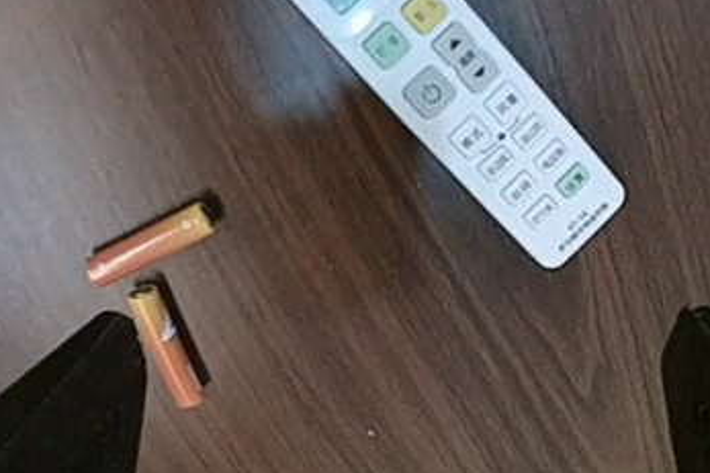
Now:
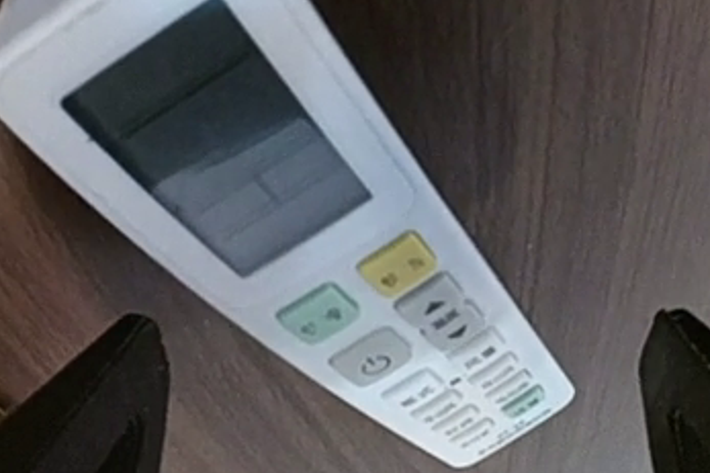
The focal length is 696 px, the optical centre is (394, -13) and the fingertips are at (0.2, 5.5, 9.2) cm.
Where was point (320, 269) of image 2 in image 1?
[380, 10]
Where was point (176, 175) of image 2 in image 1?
out of view
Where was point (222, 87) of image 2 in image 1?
out of view
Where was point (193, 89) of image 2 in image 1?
out of view
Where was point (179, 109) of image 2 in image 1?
out of view
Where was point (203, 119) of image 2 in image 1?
out of view
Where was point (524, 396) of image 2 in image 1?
[569, 171]
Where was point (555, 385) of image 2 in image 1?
[596, 168]
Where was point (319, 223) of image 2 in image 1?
out of view
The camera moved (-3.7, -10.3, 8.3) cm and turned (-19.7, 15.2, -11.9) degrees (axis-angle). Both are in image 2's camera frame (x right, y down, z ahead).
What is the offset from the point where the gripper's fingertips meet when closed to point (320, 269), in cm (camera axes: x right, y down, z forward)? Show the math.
Match in image 1: (380, 10)
Lens distortion: significant, but it mostly cancels in the depth
Corrected for the turn = (380, 10) rotated by (19.7, -15.2, 11.9) degrees = (205, -265)
Shift in y = -265 − 269 = -534 px
Pixels from centre = -265 − (-13) = -252 px
Depth = (focal length × move down − pixels from centre × move ahead) ÷ shift = (696 × (-10.3) − (-252) × 8.3) ÷ (-534) = (-7168.8 − (-2091.6)) ÷ (-534) = -5077.2 ÷ (-534) = 9.5 cm
Right of the camera ≈ -1.1 cm
Down from the camera ≈ 4.1 cm
From the fingertips = (right, down, depth) − fingertips = (-1.1, 4.1, 9.5) − (0.2, 5.5, 9.2) = (-1.3, -1.4, 0.3) cm
Between the fingers? maybe
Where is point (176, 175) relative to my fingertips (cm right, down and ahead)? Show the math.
Match in image 1: out of view, so can't triangulate
Estimated depth ≈ 7.7 cm
Right of the camera ≈ -2.5 cm
Down from the camera ≈ 2.2 cm
From the fingertips = (right, down, depth) − fingertips = (-2.5, 2.2, 7.7) − (0.2, 5.5, 9.2) = (-2.7, -3.3, -1.5) cm
Between the fingers? no
